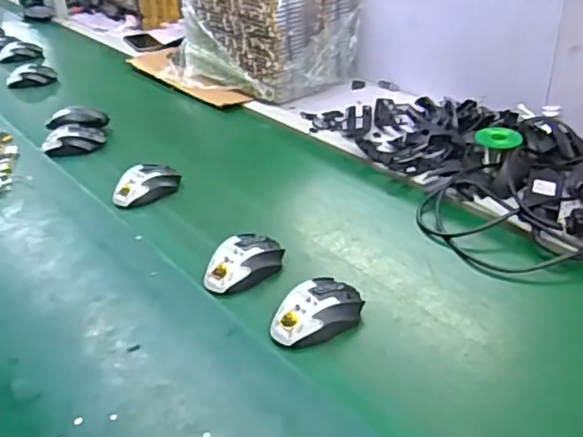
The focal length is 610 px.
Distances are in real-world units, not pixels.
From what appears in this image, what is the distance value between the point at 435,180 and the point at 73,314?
554 millimetres

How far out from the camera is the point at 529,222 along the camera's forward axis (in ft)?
2.698

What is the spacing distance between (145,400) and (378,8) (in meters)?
0.967

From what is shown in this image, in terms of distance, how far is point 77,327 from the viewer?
0.721 metres

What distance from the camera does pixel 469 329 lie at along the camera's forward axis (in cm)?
69.6

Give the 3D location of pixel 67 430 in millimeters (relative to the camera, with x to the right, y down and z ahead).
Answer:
(-218, 206, 592)

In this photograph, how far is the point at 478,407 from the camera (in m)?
0.605

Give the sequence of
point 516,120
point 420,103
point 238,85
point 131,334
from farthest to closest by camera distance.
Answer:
point 238,85 → point 420,103 → point 516,120 → point 131,334

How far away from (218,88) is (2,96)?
513 millimetres

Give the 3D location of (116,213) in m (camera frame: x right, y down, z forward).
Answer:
(-0.266, -0.008, 0.925)

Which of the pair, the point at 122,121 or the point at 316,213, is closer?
the point at 316,213

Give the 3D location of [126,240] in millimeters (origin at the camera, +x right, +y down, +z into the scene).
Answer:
(-234, 32, 862)

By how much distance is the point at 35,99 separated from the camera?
140.4 centimetres

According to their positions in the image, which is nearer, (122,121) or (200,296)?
(200,296)

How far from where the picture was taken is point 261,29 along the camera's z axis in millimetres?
1164

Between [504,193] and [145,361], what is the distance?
1.806 ft

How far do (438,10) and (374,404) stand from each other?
2.773ft

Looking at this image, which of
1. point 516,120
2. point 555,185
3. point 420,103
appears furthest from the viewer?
point 420,103

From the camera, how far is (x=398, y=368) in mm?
654

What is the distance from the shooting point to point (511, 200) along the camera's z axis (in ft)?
2.759

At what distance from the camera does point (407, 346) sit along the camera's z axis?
26.88 inches

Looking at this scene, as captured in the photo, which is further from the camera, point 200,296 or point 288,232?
point 288,232

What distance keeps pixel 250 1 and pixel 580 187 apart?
0.671m
